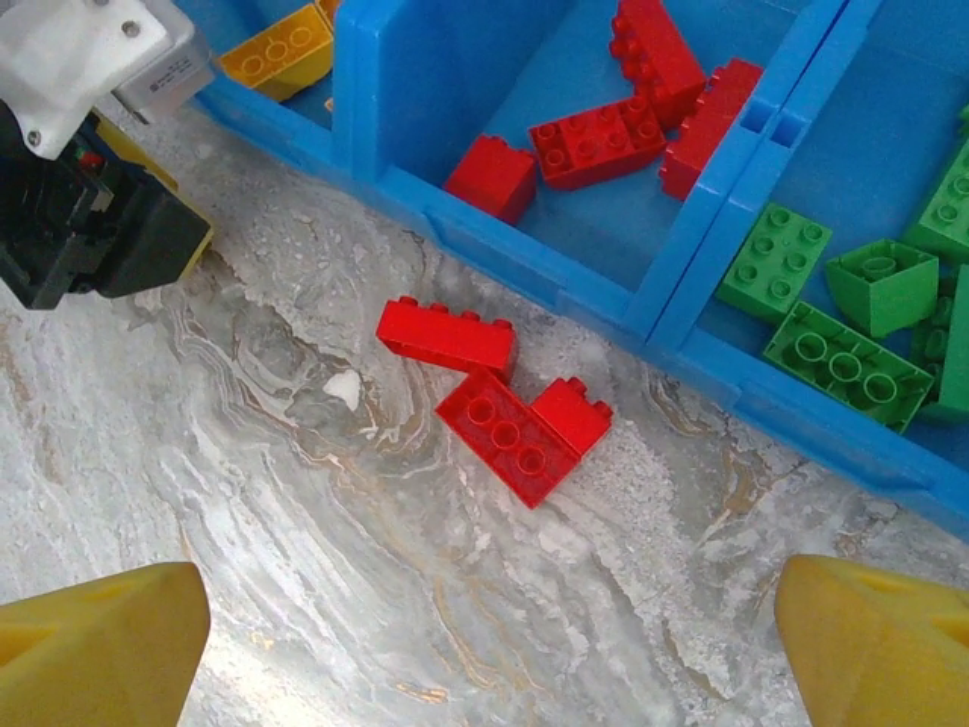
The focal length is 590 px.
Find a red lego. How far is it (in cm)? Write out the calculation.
Pixel: (495, 177)
Endpoints: (462, 159), (534, 195)
Size in the image = √((534 − 462)² + (195 − 159)²) = 80 px
Real size ≈ 4.2 cm
Distance from the camera = focal length × real size ÷ size in the image = 590 × 4.2 ÷ 80 = 31.0 cm
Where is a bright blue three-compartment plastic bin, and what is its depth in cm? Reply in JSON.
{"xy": [842, 137], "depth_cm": 30.2}
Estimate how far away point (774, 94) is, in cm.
19.1
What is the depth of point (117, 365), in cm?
32.8
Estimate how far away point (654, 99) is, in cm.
29.3
